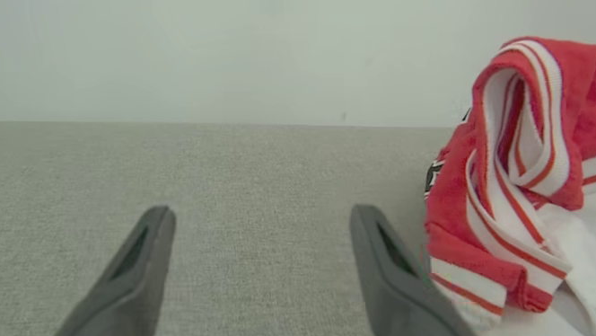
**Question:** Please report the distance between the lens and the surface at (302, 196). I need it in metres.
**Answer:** 0.313 metres

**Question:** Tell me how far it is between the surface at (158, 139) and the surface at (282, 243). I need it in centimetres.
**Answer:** 16.5 centimetres

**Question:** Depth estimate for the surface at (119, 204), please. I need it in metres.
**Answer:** 0.282 metres

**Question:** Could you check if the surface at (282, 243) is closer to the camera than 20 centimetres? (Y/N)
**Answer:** N

